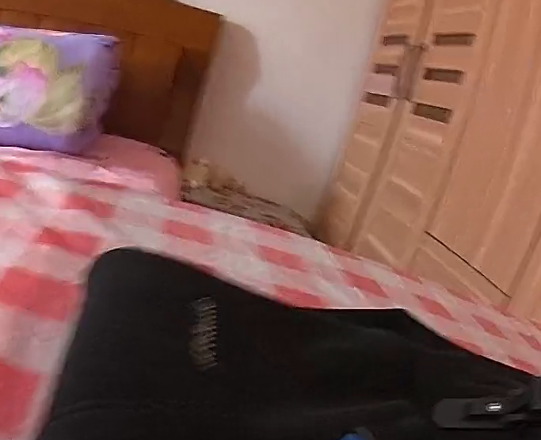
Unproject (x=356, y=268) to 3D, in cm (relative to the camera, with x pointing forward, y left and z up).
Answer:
(66.5, -12.0, -6.3)

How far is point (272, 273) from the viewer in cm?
51.8

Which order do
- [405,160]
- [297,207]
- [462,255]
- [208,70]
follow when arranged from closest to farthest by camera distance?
[462,255] < [405,160] < [208,70] < [297,207]

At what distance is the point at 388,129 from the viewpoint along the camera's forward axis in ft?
5.350

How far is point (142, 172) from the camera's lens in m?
1.245

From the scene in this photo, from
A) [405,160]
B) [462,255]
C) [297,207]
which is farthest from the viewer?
[297,207]

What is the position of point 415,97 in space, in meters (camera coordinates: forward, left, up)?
(1.485, -0.477, 0.392)

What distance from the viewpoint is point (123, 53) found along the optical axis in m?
1.600

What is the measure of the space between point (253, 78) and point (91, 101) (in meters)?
0.830

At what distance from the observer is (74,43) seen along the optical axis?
120.5 centimetres

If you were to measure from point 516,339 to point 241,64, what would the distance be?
1.470 m

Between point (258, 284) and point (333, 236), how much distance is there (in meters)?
1.395

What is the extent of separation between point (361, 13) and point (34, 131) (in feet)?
4.558

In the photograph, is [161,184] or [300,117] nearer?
[161,184]

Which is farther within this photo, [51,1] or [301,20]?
[301,20]

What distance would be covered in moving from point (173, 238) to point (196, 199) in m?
1.079

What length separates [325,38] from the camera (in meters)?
1.863

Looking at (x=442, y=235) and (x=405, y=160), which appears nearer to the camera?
(x=442, y=235)

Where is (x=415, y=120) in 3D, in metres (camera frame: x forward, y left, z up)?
(1.460, -0.462, 0.313)

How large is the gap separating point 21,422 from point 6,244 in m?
0.209

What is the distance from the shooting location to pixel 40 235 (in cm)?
39.4

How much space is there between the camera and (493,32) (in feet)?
3.710

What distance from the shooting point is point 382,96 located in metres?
1.716
